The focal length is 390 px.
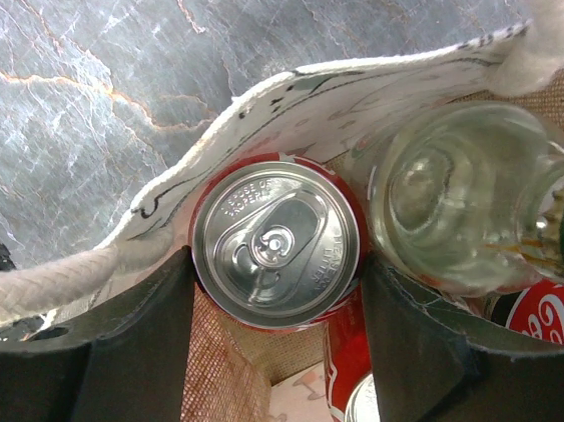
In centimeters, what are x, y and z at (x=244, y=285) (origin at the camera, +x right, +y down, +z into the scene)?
(-1.3, 2.5, 13.2)

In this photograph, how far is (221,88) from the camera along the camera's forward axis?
232mm

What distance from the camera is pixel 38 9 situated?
0.230 metres

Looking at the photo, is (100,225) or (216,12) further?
(100,225)

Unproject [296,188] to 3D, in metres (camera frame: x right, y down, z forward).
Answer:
(0.005, -0.007, 0.131)

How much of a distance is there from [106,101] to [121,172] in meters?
0.043

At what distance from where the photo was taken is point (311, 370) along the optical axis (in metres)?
0.250

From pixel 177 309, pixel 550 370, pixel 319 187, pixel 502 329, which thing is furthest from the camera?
pixel 319 187

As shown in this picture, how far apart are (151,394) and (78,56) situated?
0.719ft

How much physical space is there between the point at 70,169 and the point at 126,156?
3.8 centimetres

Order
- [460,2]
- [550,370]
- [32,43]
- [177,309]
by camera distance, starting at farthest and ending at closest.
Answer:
[32,43] → [460,2] → [177,309] → [550,370]

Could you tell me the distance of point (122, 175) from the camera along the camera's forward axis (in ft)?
0.808

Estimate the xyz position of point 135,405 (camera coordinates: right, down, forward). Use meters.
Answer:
(-0.030, 0.040, 0.078)

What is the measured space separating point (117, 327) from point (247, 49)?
7.43 inches

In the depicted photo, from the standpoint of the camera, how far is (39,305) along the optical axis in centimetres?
10.1

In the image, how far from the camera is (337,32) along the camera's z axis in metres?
0.221

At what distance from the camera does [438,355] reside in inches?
2.49

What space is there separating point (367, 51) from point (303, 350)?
188 mm

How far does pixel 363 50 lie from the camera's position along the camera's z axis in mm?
222

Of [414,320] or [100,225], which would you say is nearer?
[414,320]

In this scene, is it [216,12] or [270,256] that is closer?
[270,256]

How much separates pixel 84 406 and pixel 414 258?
9.7 cm

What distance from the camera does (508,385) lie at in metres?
0.048
